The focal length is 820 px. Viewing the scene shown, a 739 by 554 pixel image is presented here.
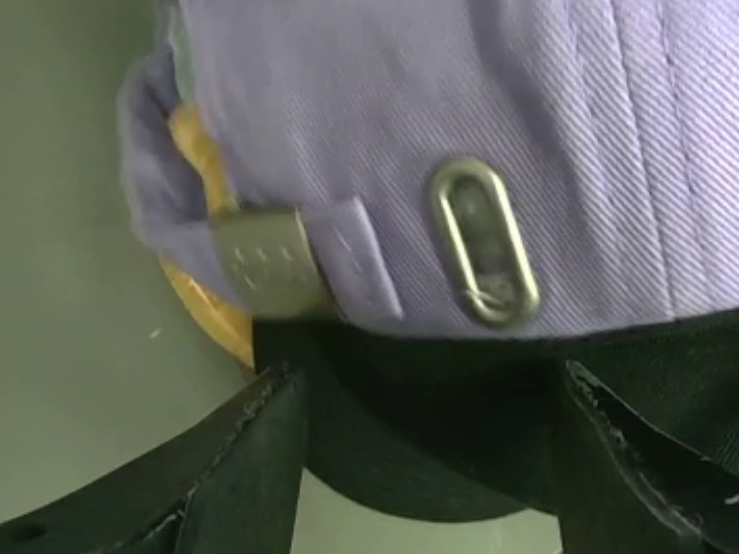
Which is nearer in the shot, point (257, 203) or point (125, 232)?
point (257, 203)

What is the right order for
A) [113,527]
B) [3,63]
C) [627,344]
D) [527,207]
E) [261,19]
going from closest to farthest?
[113,527], [527,207], [261,19], [627,344], [3,63]

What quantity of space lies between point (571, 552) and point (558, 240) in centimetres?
5.2

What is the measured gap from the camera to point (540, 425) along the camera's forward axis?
0.495 ft

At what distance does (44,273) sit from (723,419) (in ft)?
0.685

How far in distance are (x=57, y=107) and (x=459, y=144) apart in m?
0.214

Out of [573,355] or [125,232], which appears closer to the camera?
[573,355]

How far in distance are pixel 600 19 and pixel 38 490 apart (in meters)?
0.229

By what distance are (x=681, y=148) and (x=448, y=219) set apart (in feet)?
0.098

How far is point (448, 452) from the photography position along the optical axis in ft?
0.527

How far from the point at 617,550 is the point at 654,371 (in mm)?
63

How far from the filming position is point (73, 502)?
0.284ft

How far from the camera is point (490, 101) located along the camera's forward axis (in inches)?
3.85

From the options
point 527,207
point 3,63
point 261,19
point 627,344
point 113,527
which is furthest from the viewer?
point 3,63

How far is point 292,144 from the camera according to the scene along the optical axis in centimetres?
12.1

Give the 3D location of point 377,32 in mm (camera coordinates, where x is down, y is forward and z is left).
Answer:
(-32, 106, -1)

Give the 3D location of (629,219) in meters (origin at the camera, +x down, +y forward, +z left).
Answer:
(-0.007, 0.094, -0.031)

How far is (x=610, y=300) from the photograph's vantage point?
0.328 ft

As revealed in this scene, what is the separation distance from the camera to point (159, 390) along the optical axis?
0.273m

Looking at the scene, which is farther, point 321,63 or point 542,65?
point 321,63

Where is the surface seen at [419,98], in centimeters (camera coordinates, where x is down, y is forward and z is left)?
(-2.3, 10.3, -0.6)

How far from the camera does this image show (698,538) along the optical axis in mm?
69

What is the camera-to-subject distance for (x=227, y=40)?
0.424 feet
